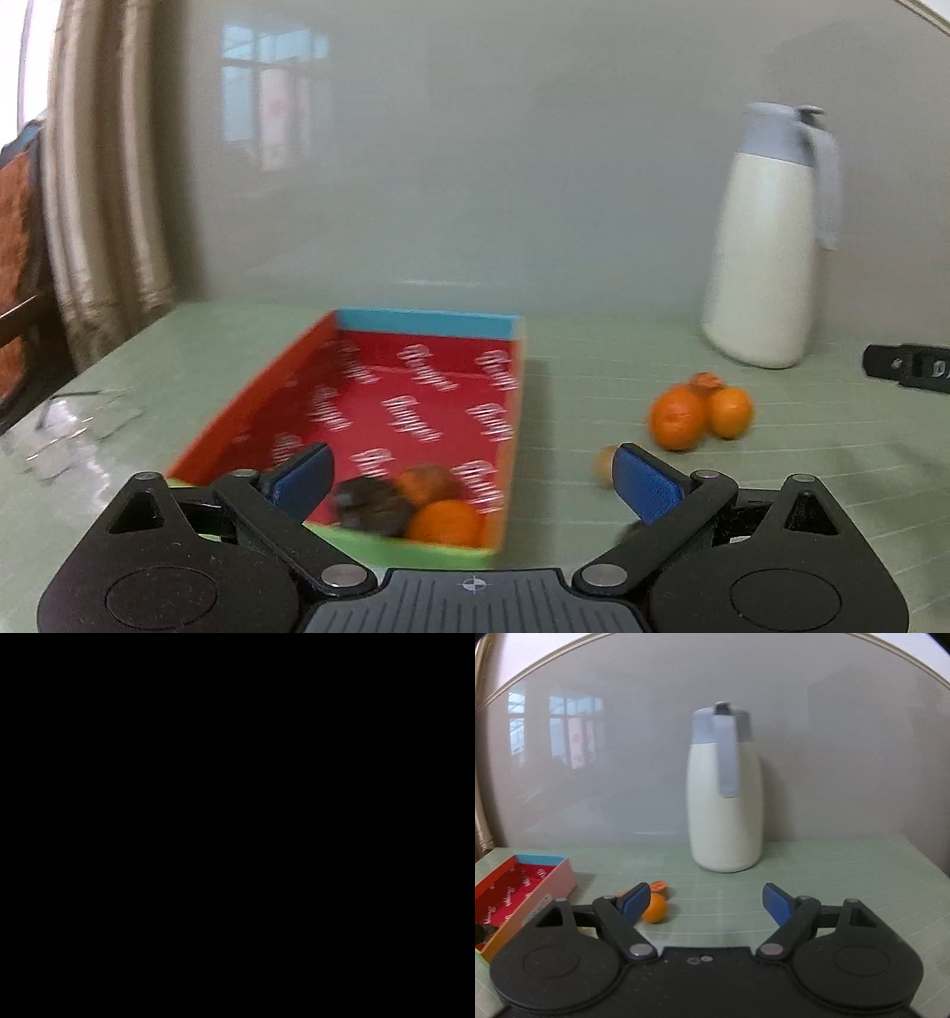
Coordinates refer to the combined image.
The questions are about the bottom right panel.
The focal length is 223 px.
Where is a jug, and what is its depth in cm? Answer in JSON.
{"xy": [726, 807], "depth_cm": 32.0}
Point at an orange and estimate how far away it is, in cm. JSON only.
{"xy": [654, 910], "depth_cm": 25.1}
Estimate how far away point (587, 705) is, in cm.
38.6
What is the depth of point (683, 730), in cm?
40.3
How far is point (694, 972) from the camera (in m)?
0.048
